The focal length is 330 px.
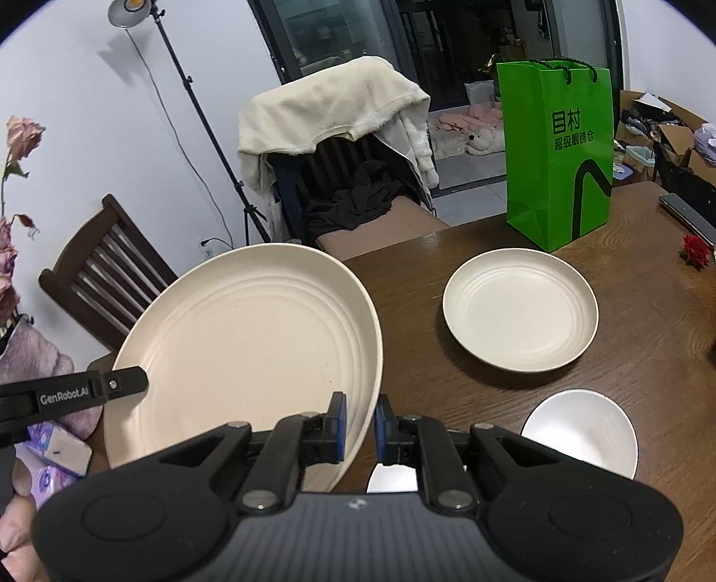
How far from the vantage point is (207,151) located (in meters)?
1.267

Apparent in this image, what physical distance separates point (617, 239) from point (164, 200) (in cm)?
148.9

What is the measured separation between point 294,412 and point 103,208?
3.444ft

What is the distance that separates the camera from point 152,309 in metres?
0.205

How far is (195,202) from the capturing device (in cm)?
140.3

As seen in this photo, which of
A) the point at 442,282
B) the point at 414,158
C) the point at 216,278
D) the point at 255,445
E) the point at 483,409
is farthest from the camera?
the point at 414,158

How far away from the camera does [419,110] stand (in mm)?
1008

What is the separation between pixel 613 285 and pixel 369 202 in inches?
34.78

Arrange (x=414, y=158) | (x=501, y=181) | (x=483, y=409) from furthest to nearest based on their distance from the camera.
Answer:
(x=501, y=181), (x=414, y=158), (x=483, y=409)

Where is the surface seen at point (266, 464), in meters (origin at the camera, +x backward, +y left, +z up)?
(-0.070, 0.021, -0.032)

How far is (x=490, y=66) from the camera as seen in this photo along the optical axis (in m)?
2.615

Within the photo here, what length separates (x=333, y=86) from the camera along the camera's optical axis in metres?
0.898

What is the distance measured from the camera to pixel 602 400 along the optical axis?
0.774ft

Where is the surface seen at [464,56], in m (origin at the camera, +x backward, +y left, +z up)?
(-2.583, -1.137, 2.873)

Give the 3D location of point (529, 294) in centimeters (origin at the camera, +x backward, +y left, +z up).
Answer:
(-39.8, -22.4, 3.8)

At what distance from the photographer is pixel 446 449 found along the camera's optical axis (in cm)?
7.8

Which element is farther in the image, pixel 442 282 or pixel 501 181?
pixel 501 181

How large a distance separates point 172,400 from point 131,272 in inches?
35.17

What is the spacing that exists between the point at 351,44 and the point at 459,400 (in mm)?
1914

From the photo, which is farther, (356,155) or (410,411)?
(356,155)

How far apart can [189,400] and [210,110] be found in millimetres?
1519

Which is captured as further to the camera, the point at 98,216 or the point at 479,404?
the point at 98,216

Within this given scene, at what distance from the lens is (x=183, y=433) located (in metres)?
0.173
